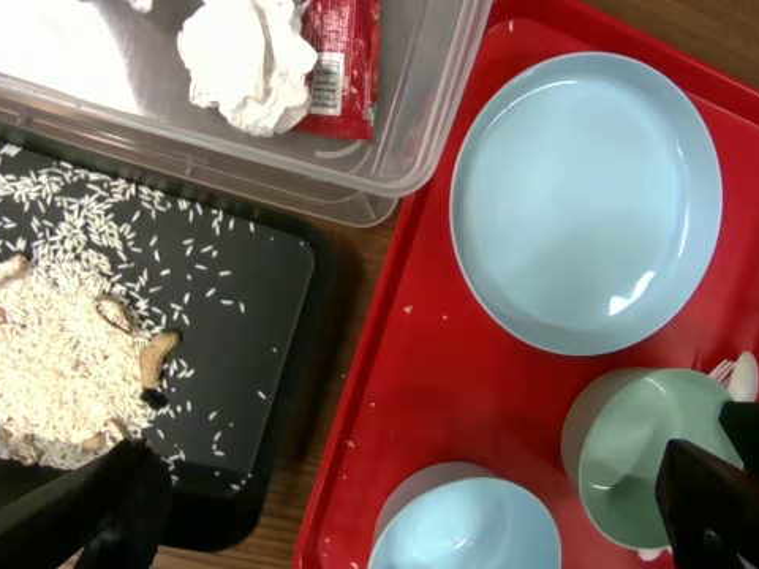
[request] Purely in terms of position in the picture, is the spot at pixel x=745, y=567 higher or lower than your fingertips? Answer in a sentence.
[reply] In the picture, the spot at pixel x=745, y=567 appears lower than the fingertips.
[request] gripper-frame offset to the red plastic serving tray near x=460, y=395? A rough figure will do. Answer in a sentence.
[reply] Using the gripper's own axes, the move from the fingertips to the red plastic serving tray near x=460, y=395 is 3 centimetres right, 14 centimetres down and 20 centimetres forward.
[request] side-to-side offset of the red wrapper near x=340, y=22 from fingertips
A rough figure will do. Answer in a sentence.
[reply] Centering the tool tip on the red wrapper near x=340, y=22 calls for a sideways translation of 4 centimetres left.
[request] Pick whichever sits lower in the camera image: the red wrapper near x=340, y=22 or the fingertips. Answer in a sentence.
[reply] The fingertips are lower in the camera image.
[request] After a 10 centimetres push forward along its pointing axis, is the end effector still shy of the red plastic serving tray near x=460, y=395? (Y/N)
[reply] Y
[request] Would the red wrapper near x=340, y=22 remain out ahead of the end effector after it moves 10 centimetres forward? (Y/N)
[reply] Y
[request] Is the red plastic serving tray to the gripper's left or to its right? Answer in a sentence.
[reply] To reach the red plastic serving tray, the hand has to go right.
